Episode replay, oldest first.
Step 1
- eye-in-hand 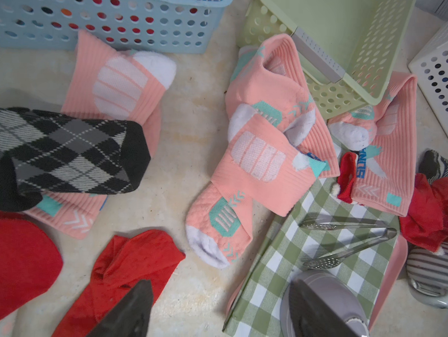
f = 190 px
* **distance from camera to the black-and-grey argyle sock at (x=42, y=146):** 17 cm
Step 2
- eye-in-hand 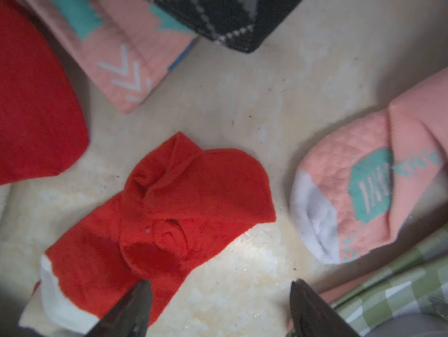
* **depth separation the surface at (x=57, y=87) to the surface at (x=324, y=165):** 3 cm
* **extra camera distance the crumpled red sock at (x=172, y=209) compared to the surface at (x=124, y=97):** 2 cm
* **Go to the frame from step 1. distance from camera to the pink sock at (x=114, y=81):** 19 cm
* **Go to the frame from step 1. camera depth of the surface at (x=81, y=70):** 19 cm
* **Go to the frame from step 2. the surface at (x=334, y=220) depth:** 13 cm
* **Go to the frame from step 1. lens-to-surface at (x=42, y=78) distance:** 21 cm
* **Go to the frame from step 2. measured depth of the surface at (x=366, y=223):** 13 cm
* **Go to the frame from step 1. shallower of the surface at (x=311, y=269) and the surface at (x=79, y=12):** The surface at (x=79, y=12)
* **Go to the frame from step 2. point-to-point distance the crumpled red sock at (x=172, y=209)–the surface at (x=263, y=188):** 6 cm
